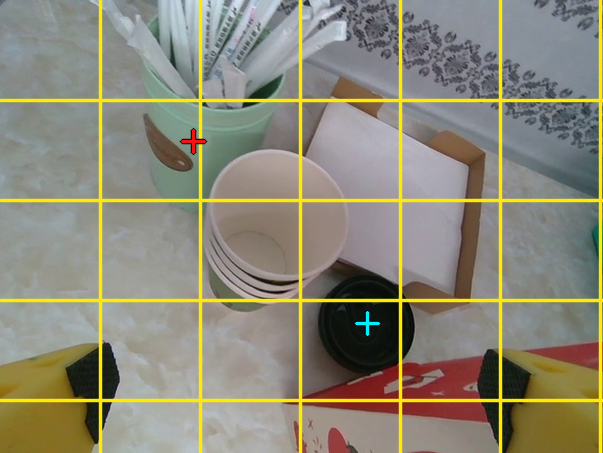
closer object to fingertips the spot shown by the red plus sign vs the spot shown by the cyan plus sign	The spot shown by the red plus sign.
